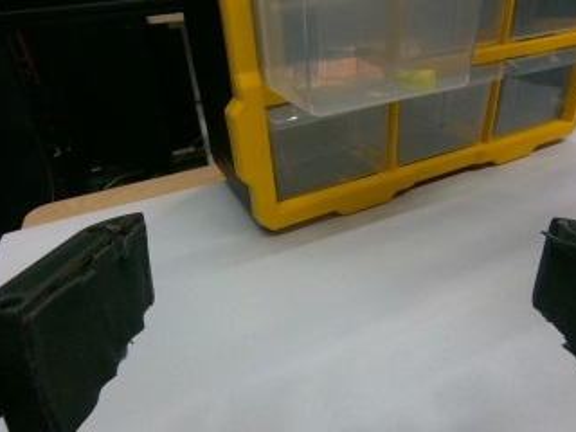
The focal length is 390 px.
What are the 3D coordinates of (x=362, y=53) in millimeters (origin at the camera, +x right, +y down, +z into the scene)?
(44, -95, 225)

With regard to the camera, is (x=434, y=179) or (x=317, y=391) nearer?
(x=317, y=391)

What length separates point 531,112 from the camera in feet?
1.343

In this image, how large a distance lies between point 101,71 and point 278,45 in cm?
158.8

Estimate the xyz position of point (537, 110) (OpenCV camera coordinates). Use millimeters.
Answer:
(273, -115, 412)

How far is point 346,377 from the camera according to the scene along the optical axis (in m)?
0.210

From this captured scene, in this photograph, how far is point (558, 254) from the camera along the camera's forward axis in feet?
0.239

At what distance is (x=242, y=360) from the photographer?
227 mm

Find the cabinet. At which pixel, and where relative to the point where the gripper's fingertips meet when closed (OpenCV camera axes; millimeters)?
(330, 204), offset (22, -18, 224)

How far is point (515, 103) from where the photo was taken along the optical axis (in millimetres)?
392

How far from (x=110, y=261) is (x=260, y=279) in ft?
0.695

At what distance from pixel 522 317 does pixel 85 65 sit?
69.38 inches

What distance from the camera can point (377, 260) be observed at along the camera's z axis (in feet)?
0.962

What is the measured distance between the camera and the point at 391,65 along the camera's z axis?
23.2 centimetres

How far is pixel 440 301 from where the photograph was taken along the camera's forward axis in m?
0.250

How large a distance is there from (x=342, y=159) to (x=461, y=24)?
0.136 metres

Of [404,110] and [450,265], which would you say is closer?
[450,265]

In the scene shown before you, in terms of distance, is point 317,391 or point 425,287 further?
point 425,287
